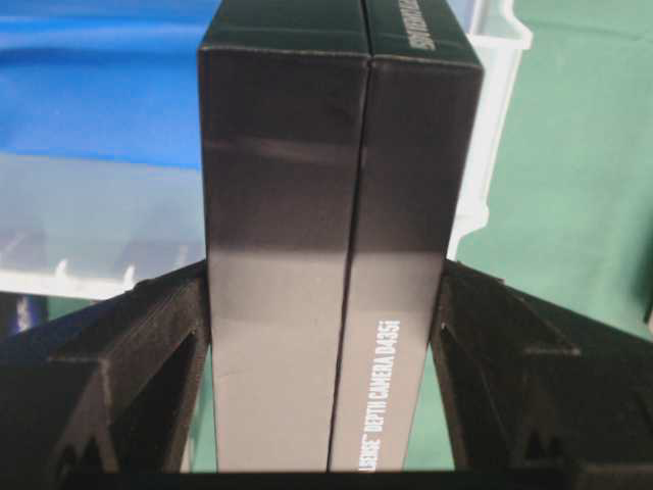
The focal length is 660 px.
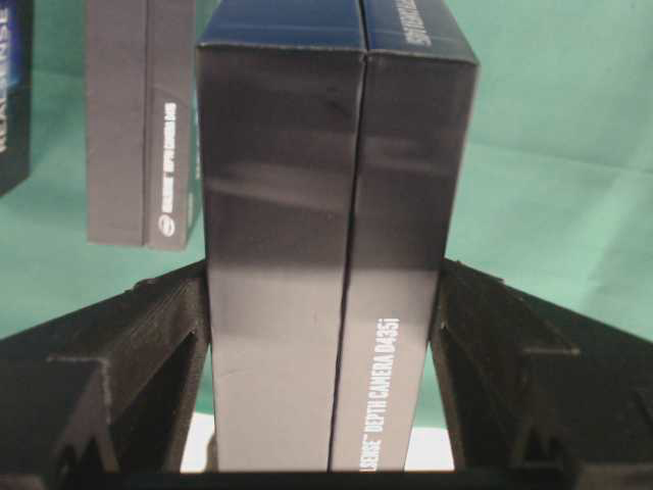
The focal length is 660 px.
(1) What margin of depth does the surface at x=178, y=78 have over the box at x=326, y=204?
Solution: About 21.6 cm
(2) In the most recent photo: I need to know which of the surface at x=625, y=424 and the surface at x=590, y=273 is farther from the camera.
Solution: The surface at x=590, y=273
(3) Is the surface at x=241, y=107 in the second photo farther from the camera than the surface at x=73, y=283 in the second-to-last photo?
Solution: No
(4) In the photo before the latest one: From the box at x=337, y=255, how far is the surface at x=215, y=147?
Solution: About 3.2 cm
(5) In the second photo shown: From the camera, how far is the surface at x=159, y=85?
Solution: About 34.0 cm
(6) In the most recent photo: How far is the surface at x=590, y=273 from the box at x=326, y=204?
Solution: About 40.1 cm
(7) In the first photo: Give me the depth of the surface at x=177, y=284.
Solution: About 12.8 cm
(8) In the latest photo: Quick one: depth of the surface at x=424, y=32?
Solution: About 11.9 cm
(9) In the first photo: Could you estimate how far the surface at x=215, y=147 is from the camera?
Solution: About 11.5 cm
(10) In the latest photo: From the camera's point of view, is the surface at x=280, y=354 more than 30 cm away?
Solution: No
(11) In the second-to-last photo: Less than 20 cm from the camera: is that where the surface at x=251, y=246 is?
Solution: Yes
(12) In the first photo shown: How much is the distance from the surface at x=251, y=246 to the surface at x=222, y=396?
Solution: About 4.6 cm
